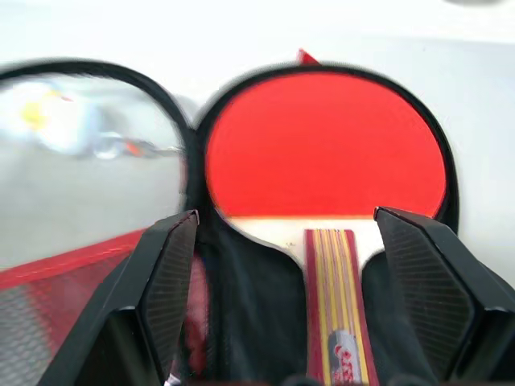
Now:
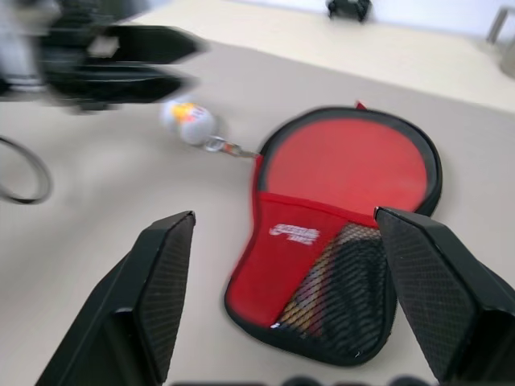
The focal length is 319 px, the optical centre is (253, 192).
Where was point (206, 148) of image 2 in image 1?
[97, 155]
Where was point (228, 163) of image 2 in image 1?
[140, 171]
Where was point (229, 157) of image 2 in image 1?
[138, 161]
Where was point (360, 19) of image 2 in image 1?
out of view
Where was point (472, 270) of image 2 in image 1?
on the gripper
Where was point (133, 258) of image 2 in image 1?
on the gripper
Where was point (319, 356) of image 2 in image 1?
out of view
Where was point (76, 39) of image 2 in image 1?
out of view
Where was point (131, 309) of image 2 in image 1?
on the gripper
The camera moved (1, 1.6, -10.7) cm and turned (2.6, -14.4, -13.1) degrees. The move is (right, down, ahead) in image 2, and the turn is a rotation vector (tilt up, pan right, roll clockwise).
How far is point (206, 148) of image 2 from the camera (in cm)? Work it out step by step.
In image 1: (97, 155)
Lens distortion: small
With the camera's turn undone = (97, 155) rotated by (-2.6, 14.4, 13.1) degrees = (197, 149)
Disparity in x = 197 − 206 = -9 px, too small to triangulate
Depth by eye ≈ 36.7 cm
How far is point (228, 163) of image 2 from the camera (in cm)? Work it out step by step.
In image 1: (140, 171)
Lens distortion: small
With the camera's turn undone = (140, 171) rotated by (-2.6, 14.4, 13.1) degrees = (230, 171)
Disparity in y = 171 − 163 = 8 px, too small to triangulate
Depth by eye ≈ 35.0 cm
